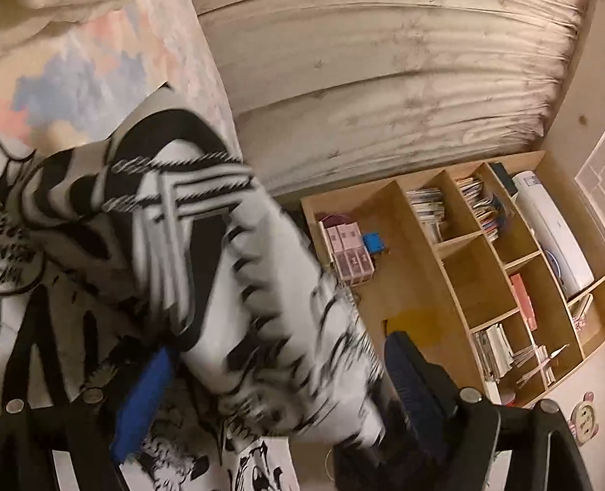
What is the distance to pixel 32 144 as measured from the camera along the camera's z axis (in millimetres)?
123

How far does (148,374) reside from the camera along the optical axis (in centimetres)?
8.6

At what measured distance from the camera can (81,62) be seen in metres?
0.169

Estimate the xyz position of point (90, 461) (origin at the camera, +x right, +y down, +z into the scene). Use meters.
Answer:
(-0.046, 0.048, 0.042)

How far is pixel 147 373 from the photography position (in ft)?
0.283

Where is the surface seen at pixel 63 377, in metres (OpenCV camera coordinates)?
(-0.114, 0.063, 0.103)

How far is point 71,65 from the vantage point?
156mm

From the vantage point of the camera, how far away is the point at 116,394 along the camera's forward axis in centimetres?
6.9

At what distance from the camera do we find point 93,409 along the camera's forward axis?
0.198ft

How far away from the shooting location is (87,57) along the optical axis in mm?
177

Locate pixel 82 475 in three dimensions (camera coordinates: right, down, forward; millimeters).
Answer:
(-46, 50, 38)

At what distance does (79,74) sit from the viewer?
16.9cm
